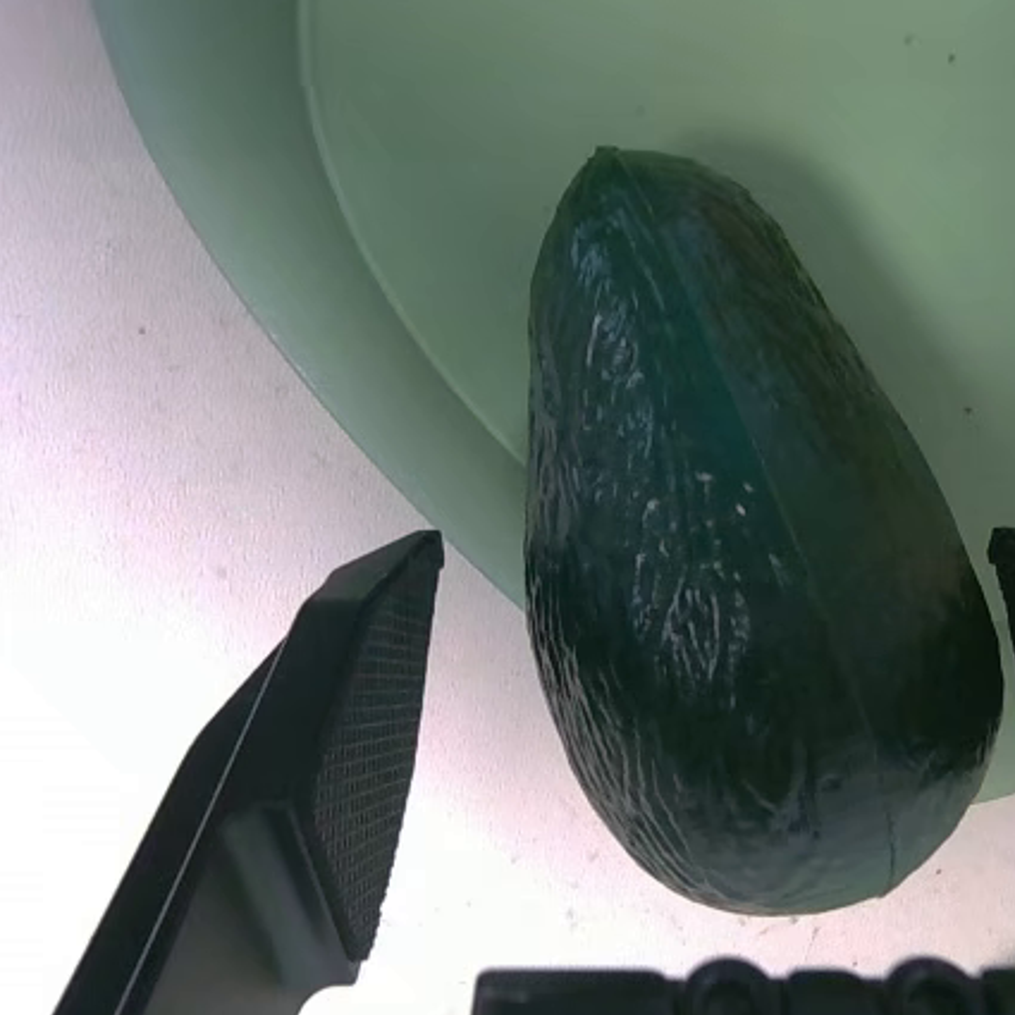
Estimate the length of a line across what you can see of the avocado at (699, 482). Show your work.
Actual size ≈ 8.6 cm
Edges: (578, 172), (863, 899)
Size in the image = √((863 − 578)² + (899 − 172)²) = 781 px
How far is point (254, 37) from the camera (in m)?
0.14
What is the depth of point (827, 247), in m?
0.14
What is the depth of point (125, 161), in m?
0.14
